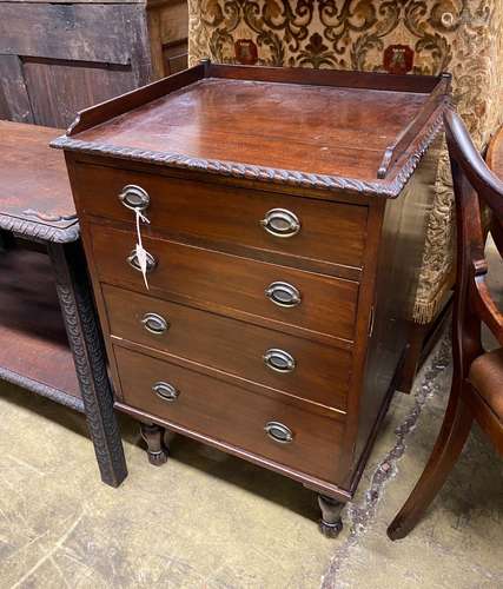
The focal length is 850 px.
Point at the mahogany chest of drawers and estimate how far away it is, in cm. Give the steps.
Location: (259, 257)
Endpoints: (252, 70), (326, 533)
Size in the image = sqrt((326 - 252)**2 + (533 - 70)**2) = 469 px
True size ~ 81.0 cm
Depth = focal length * true size / size in the image = 850 * 81.0 / 469 = 146.8 cm
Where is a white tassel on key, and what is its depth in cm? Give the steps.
Location: (140, 246)
Endpoints: (137, 209), (146, 289)
Size in the image = sqrt((146 - 137)**2 + (289 - 209)**2) = 81 px
True size ~ 14.0 cm
Depth = focal length * true size / size in the image = 850 * 14.0 / 81 = 146.9 cm
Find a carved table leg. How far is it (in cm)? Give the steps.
Location: (87, 357)
Endpoints: (64, 244), (116, 484)
Size in the image = sqrt((116 - 64)**2 + (484 - 244)**2) = 246 px
True size ~ 48.6 cm
Depth = focal length * true size / size in the image = 850 * 48.6 / 246 = 167.9 cm
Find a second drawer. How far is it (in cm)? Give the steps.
Location: (230, 284)
Endpoints: (93, 249), (355, 315)
Size in the image = sqrt((355 - 93)**2 + (315 - 249)**2) = 270 px
True size ~ 45.8 cm
Depth = focal length * true size / size in the image = 850 * 45.8 / 270 = 144.2 cm
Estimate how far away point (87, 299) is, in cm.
161.9
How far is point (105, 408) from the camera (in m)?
1.763
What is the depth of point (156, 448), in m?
1.870
